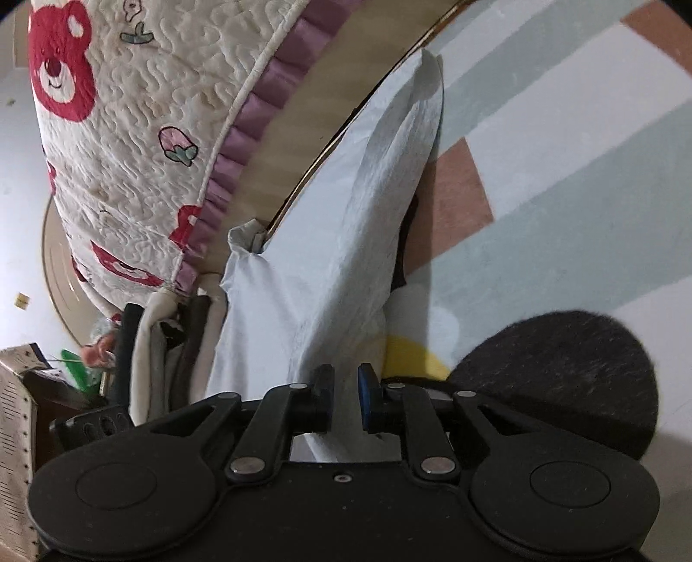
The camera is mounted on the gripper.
Which one is deeper in the image, the spot at pixel x=336, y=295 or the spot at pixel x=220, y=165? Use a full sentence.
=> Looking at the spot at pixel x=220, y=165 and the spot at pixel x=336, y=295, the one further back is the spot at pixel x=220, y=165.
distance camera the rug seen at x=562, y=182
Roughly is fine. Use a full sentence.
=> Relative to the camera, the rug seen at x=562, y=182 sits at a depth of 11cm.
Of the spot at pixel x=410, y=455 and the spot at pixel x=242, y=156, is the latter farther from the camera? Return a boolean.
=> True
Please tell me the depth of the spot at pixel x=488, y=238 as seen from the camera. Roughly is fine. Use a full sentence.
=> The spot at pixel x=488, y=238 is at a depth of 15cm.
